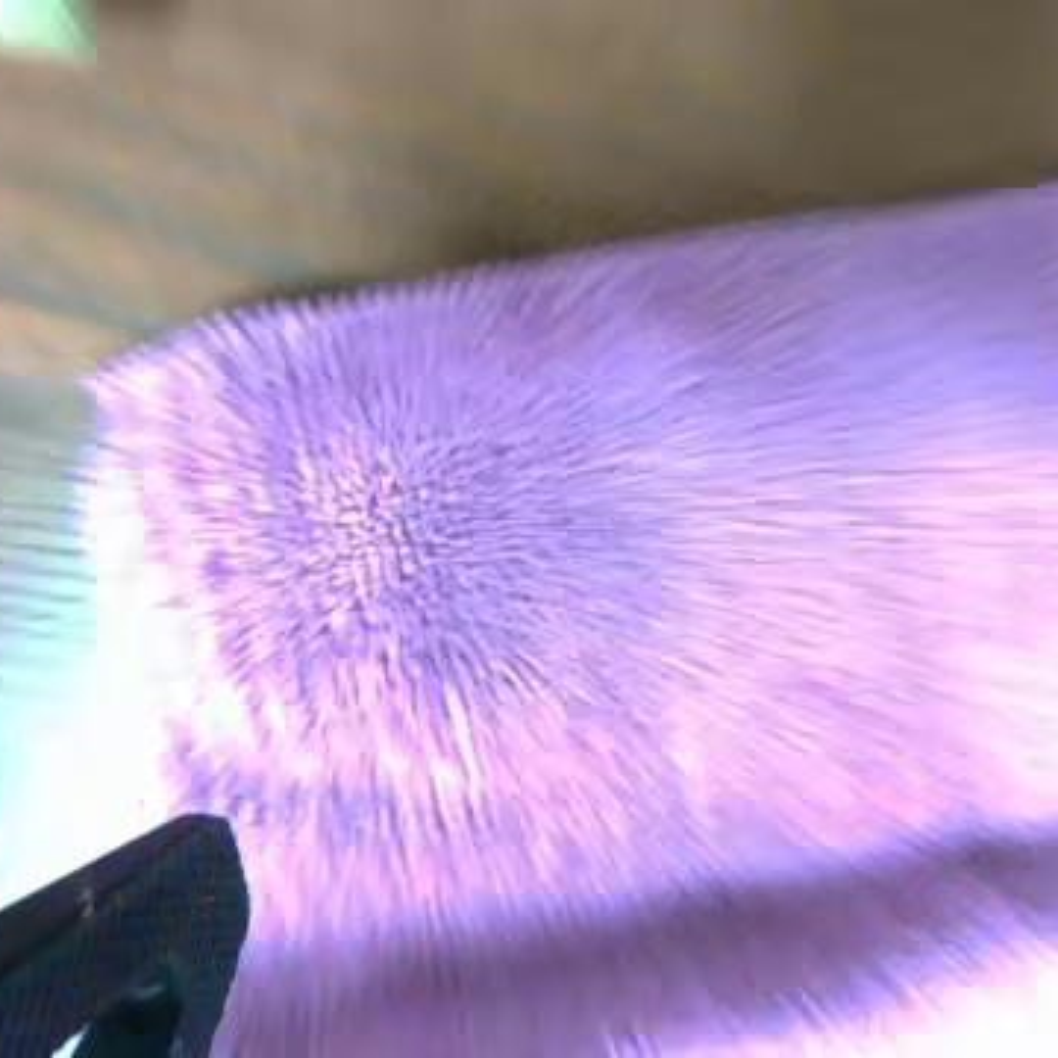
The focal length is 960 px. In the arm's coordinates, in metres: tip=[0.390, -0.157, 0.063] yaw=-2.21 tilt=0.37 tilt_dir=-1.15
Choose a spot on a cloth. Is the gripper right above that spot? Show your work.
Cloth: at (601, 559)
Where the gripper would land: (582, 663)
Offset right in the image ≈ 0.003 m
Offset up in the image ≈ 0.019 m
Image right, in the arm's axes = (cos(yaw), sin(yaw)) = (cos(-2.21), sin(-2.21)) = (-0.597, -0.803)
Image up, in the arm's axes = (-sin(yaw), cos(yaw)) = (0.803, -0.597)
Move = offset right * image right + offset up * image up = 0.003 * (-0.597, -0.803) + 0.019 * (0.803, -0.597) = (0.013, -0.014) m
Goal = tip + move = (0.390, -0.157) + (0.013, -0.014) = (0.403, -0.171) m
Distance to move = sqrt(0.013^2 + (-0.014)^2) = 0.019 m
Lined up (within 0.02 m)? 0.019 < 0.02, so yes
